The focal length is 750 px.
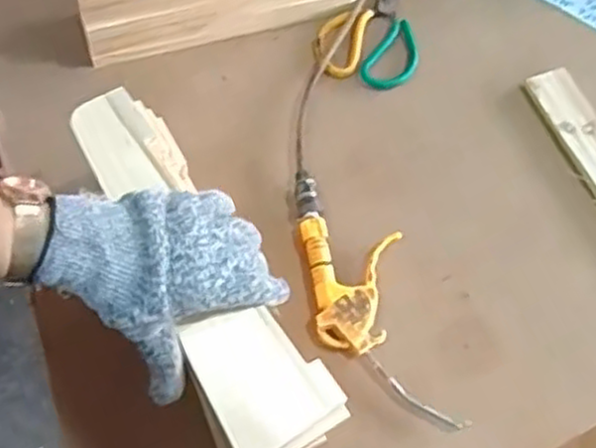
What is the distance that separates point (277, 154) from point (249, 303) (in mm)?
285

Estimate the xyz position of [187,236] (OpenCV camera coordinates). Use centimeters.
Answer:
(-7.2, 0.8, 48.7)

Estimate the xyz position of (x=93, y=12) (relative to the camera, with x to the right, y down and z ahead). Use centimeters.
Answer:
(-20.1, -20.8, 74.0)

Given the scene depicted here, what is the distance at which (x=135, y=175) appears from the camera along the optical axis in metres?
0.570

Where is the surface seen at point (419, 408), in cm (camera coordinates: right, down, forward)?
(10.7, 16.1, 65.0)

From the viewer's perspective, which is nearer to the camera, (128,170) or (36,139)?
(128,170)

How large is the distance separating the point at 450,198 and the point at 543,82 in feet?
0.632

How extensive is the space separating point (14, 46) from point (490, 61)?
1.727 feet

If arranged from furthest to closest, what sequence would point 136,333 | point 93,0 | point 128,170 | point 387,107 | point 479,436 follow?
point 387,107
point 93,0
point 479,436
point 128,170
point 136,333

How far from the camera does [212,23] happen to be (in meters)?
0.805

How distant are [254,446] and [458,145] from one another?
42.8 cm

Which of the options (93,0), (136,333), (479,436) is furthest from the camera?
(93,0)

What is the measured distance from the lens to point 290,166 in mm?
760

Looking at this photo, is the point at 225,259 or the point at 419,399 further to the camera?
the point at 419,399

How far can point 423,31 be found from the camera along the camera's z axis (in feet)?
2.842

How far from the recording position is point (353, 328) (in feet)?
2.184

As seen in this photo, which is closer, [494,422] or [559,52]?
[494,422]

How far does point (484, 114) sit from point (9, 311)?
0.986m

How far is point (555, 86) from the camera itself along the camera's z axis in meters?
0.820

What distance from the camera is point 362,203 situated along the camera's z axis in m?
0.746

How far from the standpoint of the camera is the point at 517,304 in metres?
0.686

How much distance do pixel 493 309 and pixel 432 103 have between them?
247 mm

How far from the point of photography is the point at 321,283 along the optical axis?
2.244 feet
